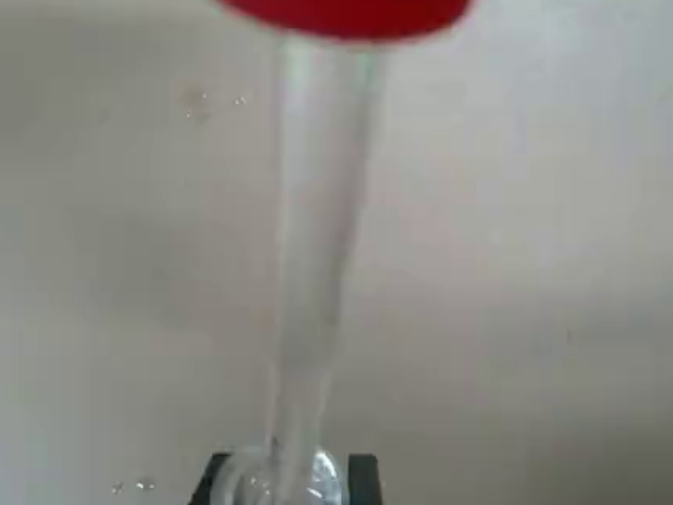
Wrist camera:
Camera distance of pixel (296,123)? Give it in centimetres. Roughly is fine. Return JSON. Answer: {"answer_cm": 32}
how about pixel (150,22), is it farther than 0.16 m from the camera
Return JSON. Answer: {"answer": true}
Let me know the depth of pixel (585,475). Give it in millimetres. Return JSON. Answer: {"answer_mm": 288}
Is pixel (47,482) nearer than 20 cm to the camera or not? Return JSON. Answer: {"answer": false}
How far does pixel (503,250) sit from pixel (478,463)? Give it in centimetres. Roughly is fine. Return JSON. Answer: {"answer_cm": 11}
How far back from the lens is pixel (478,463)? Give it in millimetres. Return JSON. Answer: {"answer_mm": 288}
